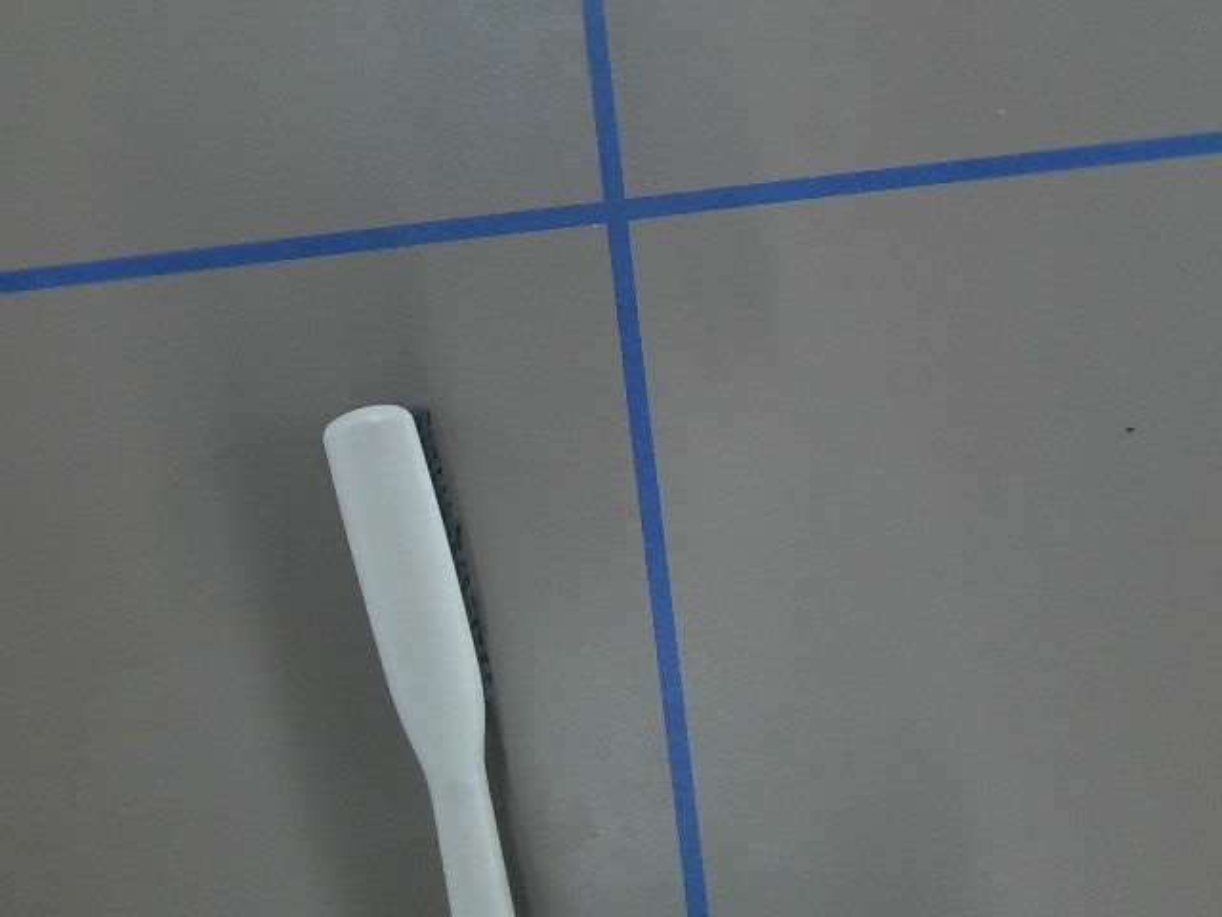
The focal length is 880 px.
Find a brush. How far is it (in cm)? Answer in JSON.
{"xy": [401, 535], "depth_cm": 36.0}
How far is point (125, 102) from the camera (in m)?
0.407
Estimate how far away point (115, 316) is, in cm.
40.8
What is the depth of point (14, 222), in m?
0.406
